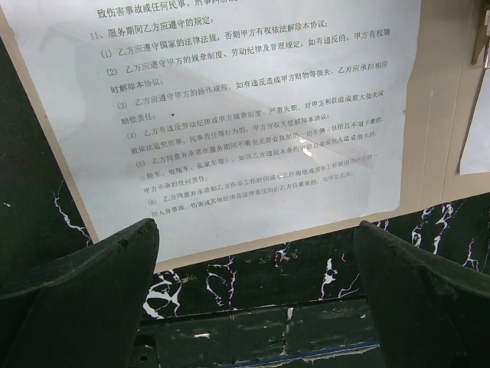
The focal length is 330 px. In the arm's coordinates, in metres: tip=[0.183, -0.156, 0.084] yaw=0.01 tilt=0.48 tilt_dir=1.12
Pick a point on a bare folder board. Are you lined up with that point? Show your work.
Bare folder board: pixel (445, 80)
Where the gripper would land: (231, 169)
Gap right in the picture ≈ 0.141 m
Gap up in the picture ≈ 0.052 m
Picture right, in the arm's axes = (cos(yaw), sin(yaw)) = (cos(0.01), sin(0.01)) = (1.000, 0.010)
Picture up, in the arm's axes = (-sin(yaw), cos(yaw)) = (-0.010, 1.000)
Move = gap right · picture right + gap up · picture up = 0.141 · (1.000, 0.010) + 0.052 · (-0.010, 1.000) = (0.140, 0.053) m
New position = tip + move = (0.183, -0.156) + (0.140, 0.053) = (0.323, -0.103) m
Length of the move = √(0.140² + 0.053²) = 0.150 m
Lined up (within 0.02 m)? 0.150 ≥ 0.02, so no
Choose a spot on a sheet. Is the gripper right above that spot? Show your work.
Sheet: pixel (224, 103)
Where the gripper would land: (231, 169)
Gap right in the picture ≈ -0.003 m
Gap up in the picture ≈ 0.042 m
Picture right, in the arm's axes = (cos(yaw), sin(yaw)) = (cos(0.01), sin(0.01)) = (1.000, 0.010)
Picture up, in the arm's axes = (-sin(yaw), cos(yaw)) = (-0.010, 1.000)
Move = gap right · picture right + gap up · picture up = -0.003 · (1.000, 0.010) + 0.042 · (-0.010, 1.000) = (-0.003, 0.042) m
New position = tip + move = (0.183, -0.156) + (-0.003, 0.042) = (0.180, -0.114) m
Length of the move = √((-0.003)² + 0.042²) = 0.042 m
Lined up (within 0.02 m)? 0.042 ≥ 0.02, so no
